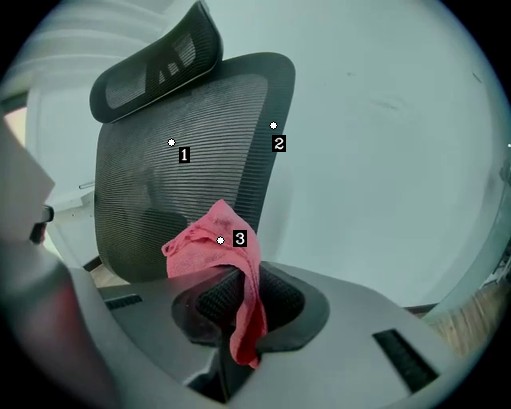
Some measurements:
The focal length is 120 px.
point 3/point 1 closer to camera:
point 3
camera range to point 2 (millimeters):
123
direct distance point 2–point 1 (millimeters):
150
